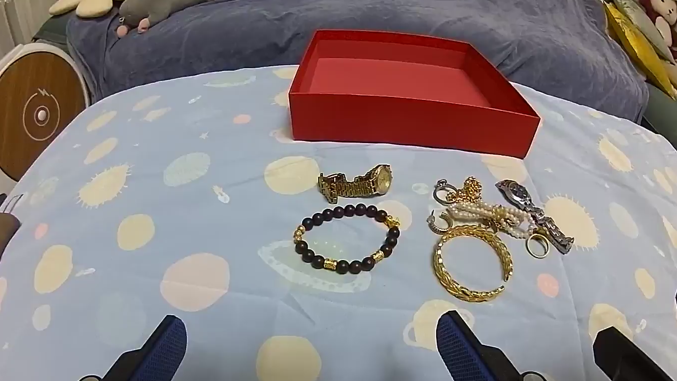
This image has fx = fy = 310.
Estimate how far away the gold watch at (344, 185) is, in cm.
24.1
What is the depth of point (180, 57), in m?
0.815
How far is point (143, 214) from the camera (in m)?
0.236
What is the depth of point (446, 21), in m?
0.691
